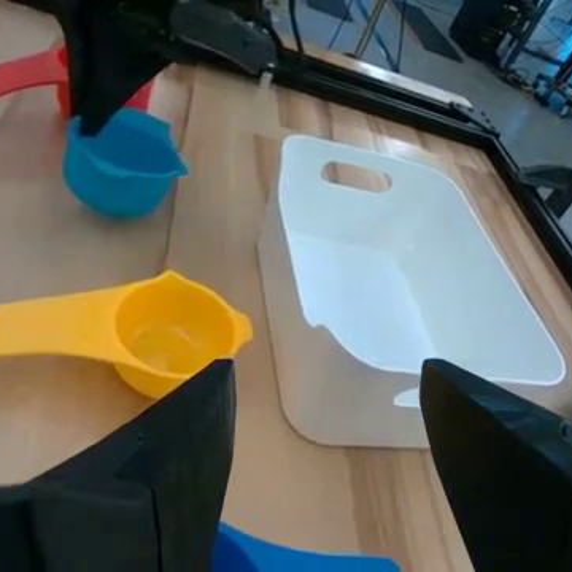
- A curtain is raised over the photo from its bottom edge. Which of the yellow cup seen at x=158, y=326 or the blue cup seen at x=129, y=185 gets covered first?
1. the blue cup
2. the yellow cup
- 2
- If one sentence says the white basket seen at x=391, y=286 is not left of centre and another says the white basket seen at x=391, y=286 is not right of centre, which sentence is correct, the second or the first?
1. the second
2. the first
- 2
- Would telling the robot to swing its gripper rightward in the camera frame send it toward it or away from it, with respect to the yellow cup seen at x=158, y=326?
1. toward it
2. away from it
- 2
